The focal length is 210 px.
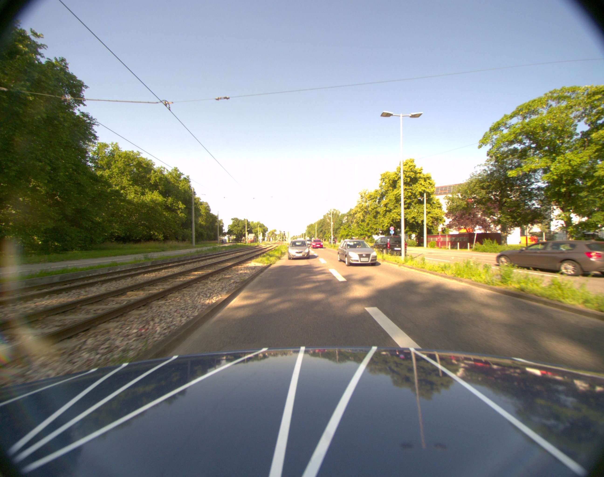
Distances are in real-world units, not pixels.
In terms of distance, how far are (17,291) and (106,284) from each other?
7.56ft

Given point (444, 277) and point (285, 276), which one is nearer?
point (444, 277)

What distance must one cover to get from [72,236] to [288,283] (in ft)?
77.2

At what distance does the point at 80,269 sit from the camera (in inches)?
399

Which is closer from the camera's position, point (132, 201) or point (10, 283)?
point (10, 283)

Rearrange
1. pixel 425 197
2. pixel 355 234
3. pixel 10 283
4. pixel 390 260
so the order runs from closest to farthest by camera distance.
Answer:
pixel 10 283
pixel 390 260
pixel 425 197
pixel 355 234

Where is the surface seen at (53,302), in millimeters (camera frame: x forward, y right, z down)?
(5541, -6535, 1598)

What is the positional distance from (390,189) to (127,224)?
192 ft

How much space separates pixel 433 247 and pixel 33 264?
39953mm

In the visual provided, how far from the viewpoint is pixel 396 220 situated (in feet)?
129

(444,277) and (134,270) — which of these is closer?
(444,277)

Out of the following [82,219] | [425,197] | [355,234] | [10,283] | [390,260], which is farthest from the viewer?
[355,234]

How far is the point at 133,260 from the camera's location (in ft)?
47.6

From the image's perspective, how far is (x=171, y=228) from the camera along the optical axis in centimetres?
4677

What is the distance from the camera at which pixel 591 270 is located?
7720mm

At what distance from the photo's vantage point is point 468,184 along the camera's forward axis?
76.3ft

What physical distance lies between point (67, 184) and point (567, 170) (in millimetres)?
38153

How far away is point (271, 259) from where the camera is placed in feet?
51.3

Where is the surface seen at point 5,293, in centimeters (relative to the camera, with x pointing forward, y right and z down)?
(638, -895, 157)

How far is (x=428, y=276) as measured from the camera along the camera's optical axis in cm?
850

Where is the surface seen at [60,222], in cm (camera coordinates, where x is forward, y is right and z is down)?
(1936, -2215, -171)

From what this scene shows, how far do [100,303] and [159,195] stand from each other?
2186 inches

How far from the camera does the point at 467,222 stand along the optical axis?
41.6 metres
